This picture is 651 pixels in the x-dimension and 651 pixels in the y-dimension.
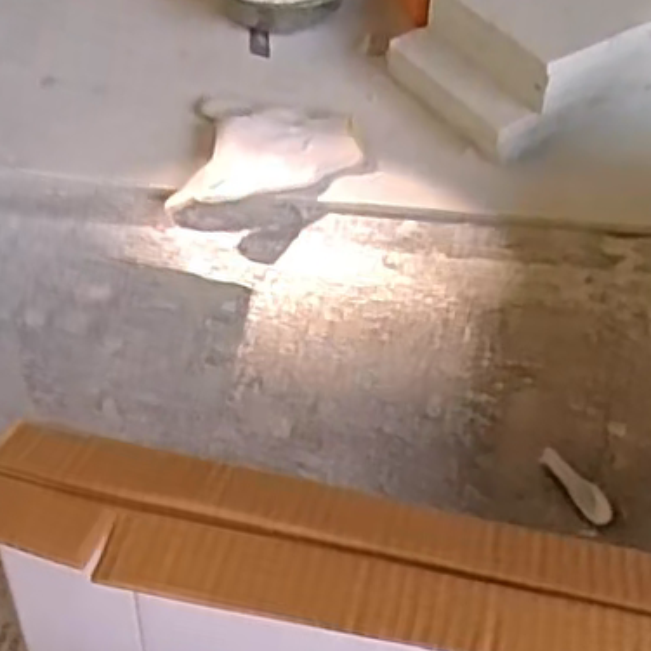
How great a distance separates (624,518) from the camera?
0.656 m

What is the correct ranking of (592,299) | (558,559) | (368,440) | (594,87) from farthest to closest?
1. (594,87)
2. (592,299)
3. (368,440)
4. (558,559)

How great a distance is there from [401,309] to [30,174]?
1.117 ft

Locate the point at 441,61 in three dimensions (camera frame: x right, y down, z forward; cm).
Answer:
(9.8, -22.2, 89.1)

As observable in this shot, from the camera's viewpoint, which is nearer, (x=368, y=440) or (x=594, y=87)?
(x=368, y=440)

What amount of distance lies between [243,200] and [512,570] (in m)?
0.490

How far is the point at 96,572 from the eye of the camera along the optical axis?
40.6 cm

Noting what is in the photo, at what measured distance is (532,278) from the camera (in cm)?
80.1

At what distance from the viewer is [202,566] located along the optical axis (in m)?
0.405

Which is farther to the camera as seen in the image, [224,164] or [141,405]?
[224,164]

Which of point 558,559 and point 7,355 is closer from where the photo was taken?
point 558,559

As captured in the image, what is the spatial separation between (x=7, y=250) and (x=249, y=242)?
0.191m

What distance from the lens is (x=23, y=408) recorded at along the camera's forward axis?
0.705 m

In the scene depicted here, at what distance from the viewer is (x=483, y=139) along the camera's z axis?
0.865 m

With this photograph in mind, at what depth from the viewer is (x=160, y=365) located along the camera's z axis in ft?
2.417

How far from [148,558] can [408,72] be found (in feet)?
2.000

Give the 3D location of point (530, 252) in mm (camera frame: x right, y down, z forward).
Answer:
(160, -56, 818)

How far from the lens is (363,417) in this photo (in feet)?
2.317

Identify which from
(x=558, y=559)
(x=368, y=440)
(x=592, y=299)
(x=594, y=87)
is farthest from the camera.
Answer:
(x=594, y=87)

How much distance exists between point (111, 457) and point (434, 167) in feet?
1.604

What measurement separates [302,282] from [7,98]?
1.129ft

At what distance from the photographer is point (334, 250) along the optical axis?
2.669ft

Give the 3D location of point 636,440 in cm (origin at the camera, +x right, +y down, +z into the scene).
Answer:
(20.9, 7.7, 69.7)
